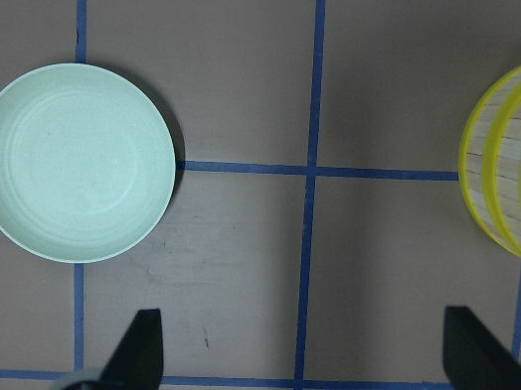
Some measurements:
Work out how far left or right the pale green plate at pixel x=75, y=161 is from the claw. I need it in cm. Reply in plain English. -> The lateral move that lines the hand up with the pale green plate at pixel x=75, y=161 is 21.1 cm to the left.
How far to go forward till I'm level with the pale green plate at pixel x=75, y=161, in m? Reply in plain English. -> Counting only the direction the gripper points, the pale green plate at pixel x=75, y=161 is ahead of the jaw tips by 0.325 m.
